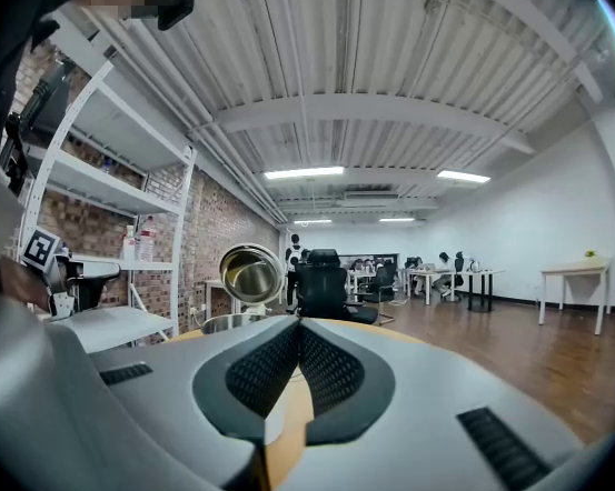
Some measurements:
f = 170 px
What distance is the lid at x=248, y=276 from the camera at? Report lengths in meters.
0.30
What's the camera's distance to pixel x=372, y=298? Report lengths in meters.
2.28
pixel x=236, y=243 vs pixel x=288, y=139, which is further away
pixel x=236, y=243
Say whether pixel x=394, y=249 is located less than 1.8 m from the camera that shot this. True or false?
false
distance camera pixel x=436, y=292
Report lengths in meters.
3.77
